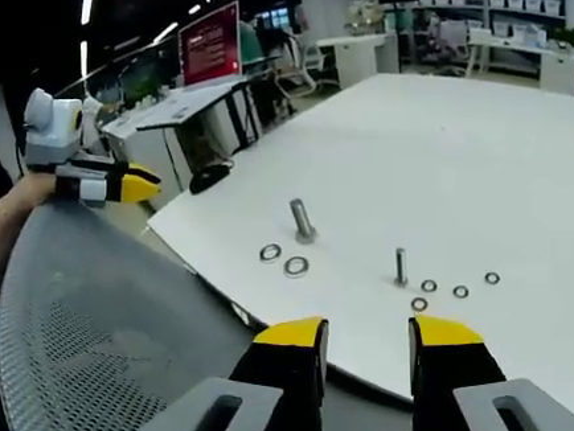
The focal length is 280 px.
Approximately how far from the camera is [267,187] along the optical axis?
1.938 ft

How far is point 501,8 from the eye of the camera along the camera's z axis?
2.80 m

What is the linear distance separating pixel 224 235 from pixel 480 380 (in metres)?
0.48

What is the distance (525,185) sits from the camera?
1.170 ft

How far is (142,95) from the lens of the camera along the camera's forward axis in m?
3.27

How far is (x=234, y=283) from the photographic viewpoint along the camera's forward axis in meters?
0.40

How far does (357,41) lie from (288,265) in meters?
3.78

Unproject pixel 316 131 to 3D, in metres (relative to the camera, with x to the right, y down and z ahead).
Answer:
(0.080, -0.237, 0.767)

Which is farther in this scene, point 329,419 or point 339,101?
point 339,101

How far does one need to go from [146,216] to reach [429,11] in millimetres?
5903

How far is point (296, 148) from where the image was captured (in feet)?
2.31

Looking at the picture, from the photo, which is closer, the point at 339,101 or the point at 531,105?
the point at 531,105

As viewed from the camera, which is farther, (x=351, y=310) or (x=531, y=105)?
(x=531, y=105)

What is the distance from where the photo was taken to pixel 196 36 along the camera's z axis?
819mm

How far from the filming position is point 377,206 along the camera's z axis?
0.44m

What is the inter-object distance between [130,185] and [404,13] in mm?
4581

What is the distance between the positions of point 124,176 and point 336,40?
4236 mm

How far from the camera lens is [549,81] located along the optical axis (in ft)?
5.27

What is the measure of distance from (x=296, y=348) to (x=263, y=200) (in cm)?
47.6

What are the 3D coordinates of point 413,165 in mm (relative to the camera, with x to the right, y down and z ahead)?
(245, -97, 502)

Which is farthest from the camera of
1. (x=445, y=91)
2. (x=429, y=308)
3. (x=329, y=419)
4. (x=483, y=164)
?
(x=445, y=91)

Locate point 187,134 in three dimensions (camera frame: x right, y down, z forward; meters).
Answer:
(-0.913, -0.686, 2.305)

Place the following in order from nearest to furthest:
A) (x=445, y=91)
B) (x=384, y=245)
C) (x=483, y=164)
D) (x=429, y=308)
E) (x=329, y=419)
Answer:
(x=329, y=419), (x=429, y=308), (x=384, y=245), (x=483, y=164), (x=445, y=91)
